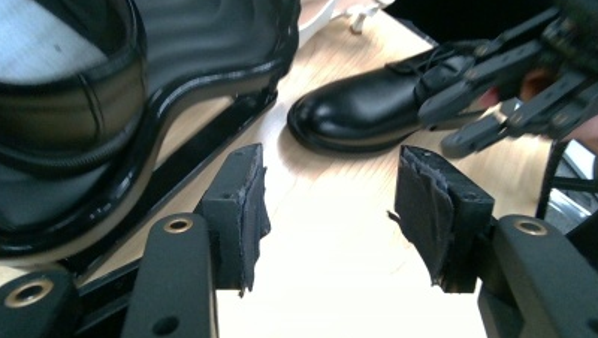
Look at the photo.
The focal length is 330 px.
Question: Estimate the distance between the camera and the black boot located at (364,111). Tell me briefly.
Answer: Looks like 323 mm.

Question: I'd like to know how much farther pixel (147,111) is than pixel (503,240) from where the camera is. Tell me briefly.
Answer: Estimated 133 mm.

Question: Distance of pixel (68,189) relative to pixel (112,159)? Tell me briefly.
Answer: About 27 mm apart.

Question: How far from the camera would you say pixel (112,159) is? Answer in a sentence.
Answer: It's roughly 183 mm from the lens.

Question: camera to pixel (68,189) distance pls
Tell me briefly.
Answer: Roughly 173 mm from the viewpoint.

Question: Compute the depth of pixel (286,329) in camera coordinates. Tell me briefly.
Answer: Estimated at 269 mm.

